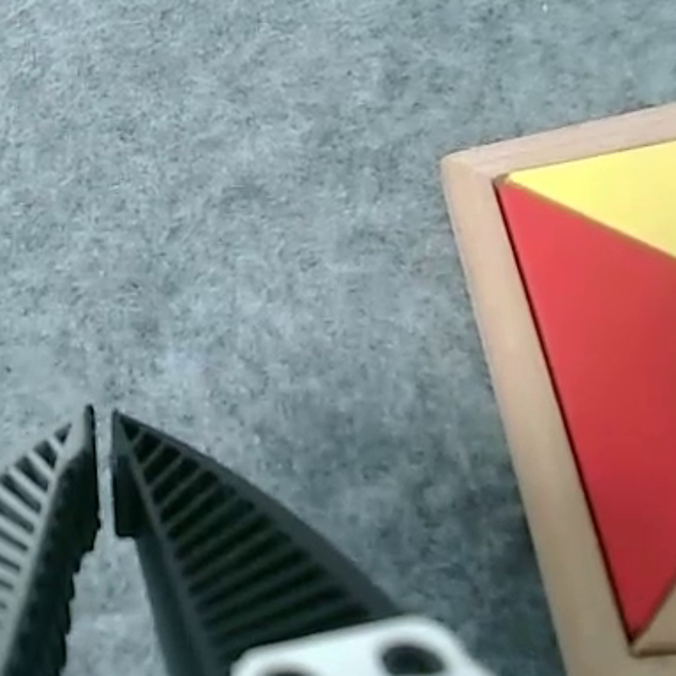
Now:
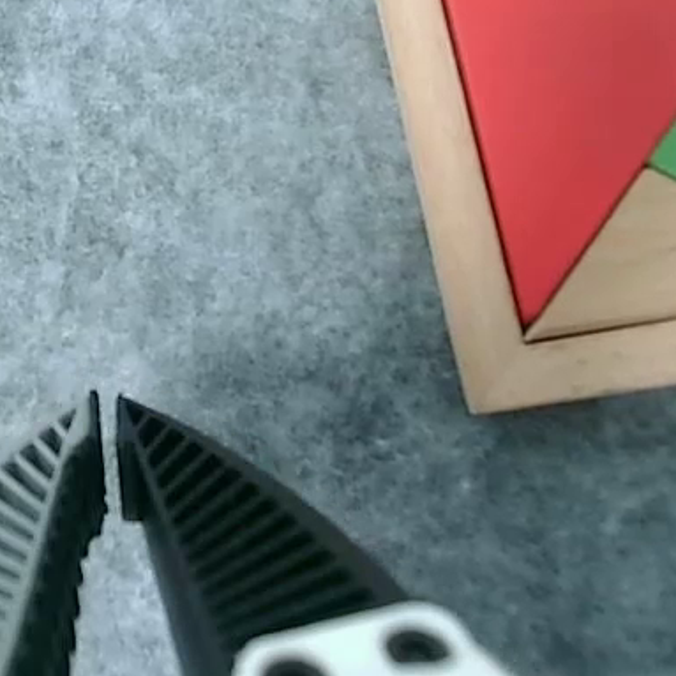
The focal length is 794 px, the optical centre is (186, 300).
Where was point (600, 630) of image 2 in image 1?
out of view
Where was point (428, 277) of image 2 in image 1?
[534, 578]
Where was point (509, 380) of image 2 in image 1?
out of view
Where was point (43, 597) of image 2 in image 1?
on the gripper
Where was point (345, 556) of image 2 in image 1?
on the gripper
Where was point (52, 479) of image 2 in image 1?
on the gripper
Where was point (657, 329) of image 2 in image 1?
out of view
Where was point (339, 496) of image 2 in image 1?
out of view
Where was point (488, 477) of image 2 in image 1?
out of view
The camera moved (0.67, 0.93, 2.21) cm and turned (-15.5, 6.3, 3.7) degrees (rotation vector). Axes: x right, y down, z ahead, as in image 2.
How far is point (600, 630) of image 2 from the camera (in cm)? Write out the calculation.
In image 1: out of view, so can't triangulate
Depth by eye ≈ 12.2 cm
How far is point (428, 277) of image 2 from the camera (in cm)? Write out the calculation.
In image 1: (534, 578)
Lens distortion: small
With the camera's turn undone = (534, 578) rotated by (15.5, -6.3, -3.7) degrees = (429, 329)
Shift in y = 329 - 277 = 52 px
Pixels from centre = 329 - 300 = 29 px
Depth = (focal length · move down - pixels from centre · move ahead) / shift = (794 · 0.93 - 29 · 2.21) / 52 = (738.42 - 64.09) / 52 = 674.33 / 52 = 13.0 cm
